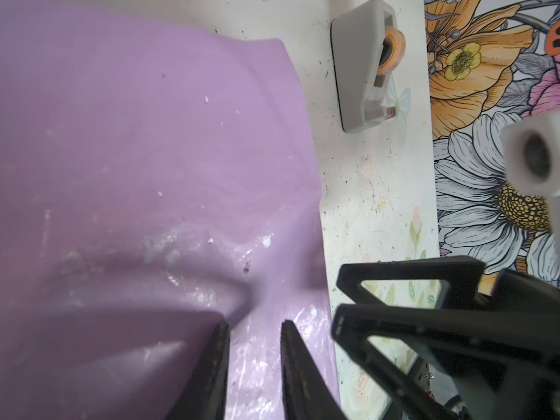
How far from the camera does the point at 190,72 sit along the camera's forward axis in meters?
0.078

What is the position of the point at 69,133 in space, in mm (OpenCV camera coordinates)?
(-53, -18, 54)

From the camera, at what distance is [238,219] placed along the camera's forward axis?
0.088 metres

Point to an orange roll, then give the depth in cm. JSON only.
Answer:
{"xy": [397, 52], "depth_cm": 25.1}

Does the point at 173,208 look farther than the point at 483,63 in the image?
No

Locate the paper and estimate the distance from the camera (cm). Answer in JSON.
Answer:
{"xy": [111, 145], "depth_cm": 6.0}

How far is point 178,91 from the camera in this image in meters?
0.074

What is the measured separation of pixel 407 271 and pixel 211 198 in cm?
13.1

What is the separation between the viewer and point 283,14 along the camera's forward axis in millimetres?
216

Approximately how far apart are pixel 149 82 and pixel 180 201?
35 mm

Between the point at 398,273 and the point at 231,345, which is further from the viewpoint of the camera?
the point at 398,273

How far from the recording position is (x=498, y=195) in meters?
0.535

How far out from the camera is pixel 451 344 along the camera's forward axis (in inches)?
3.89

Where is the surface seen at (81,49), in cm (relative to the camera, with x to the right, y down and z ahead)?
(-5.3, -4.0, 5.7)

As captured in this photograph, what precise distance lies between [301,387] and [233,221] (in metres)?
0.051

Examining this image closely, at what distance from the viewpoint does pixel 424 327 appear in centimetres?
10.1

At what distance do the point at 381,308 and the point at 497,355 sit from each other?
3.7 centimetres

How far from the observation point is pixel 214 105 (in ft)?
0.274

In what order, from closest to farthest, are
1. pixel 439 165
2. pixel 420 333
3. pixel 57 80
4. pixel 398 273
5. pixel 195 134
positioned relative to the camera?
1. pixel 57 80
2. pixel 195 134
3. pixel 420 333
4. pixel 398 273
5. pixel 439 165
